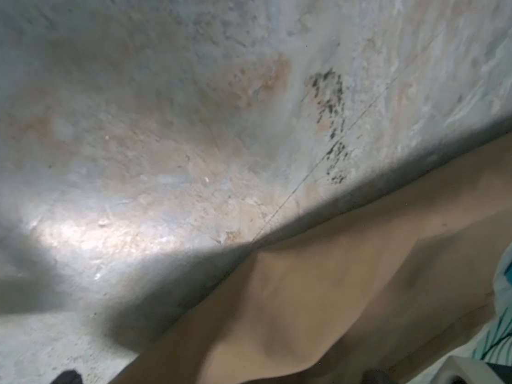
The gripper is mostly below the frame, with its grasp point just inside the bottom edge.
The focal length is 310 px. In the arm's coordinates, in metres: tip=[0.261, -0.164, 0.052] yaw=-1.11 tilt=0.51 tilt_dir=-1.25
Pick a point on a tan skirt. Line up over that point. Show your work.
Tan skirt: pixel (336, 288)
Spot straight below the gripper: (174, 286)
Error right in the image ≈ 0.074 m
Error up in the image ≈ -0.019 m
Image right, in the arm's axes = (cos(yaw), sin(yaw)) = (cos(-1.11), sin(-1.11)) = (0.445, -0.896)
Image up, in the arm's axes = (-sin(yaw), cos(yaw)) = (0.896, 0.445)
Move = error right × image right + error up × image up = 0.074 × (0.445, -0.896) + (-0.019) × (0.896, 0.445) = (0.016, -0.075) m
New position = tip + move = (0.261, -0.164) + (0.016, -0.075) = (0.277, -0.239) m
Length of the move = √(0.016² + (-0.075)²) = 0.077 m
Lined up before moving (within 0.02 m)? 0.077 ≥ 0.02, so no
